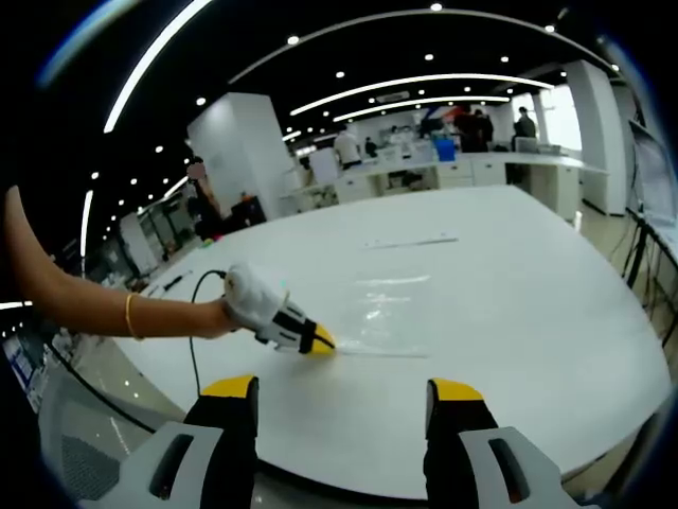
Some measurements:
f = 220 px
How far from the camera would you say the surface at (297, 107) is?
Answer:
150.6 in.
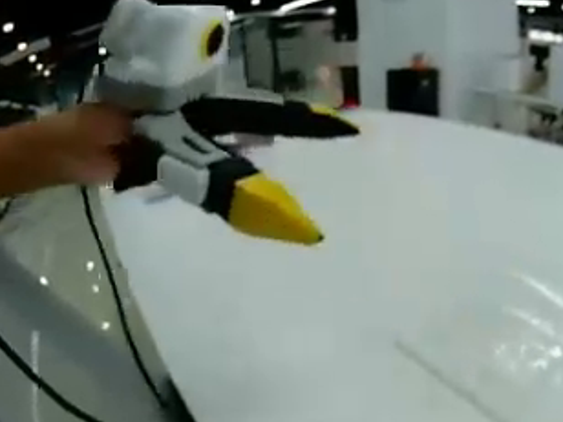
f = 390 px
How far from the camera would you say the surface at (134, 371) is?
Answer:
15.2 in.
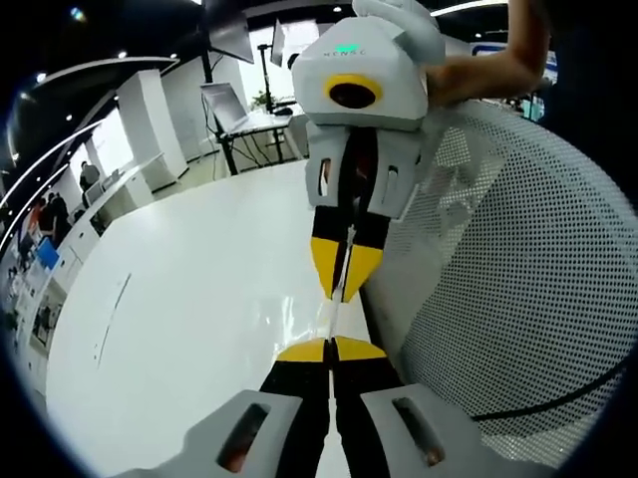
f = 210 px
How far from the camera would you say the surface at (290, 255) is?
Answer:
14.6 in.
